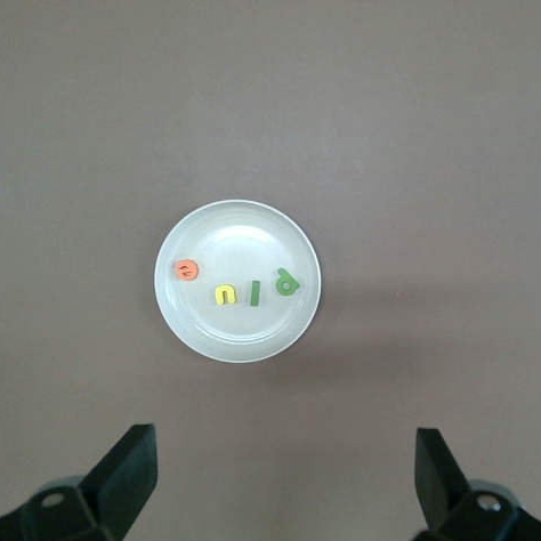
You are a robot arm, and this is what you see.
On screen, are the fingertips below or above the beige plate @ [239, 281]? The fingertips appear below the beige plate @ [239, 281] in the camera image.
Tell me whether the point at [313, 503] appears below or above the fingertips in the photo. In the photo, the point at [313, 503] is below the fingertips.
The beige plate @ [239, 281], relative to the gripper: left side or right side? I'm going with left.
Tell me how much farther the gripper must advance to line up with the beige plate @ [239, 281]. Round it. Something like 39 centimeters.
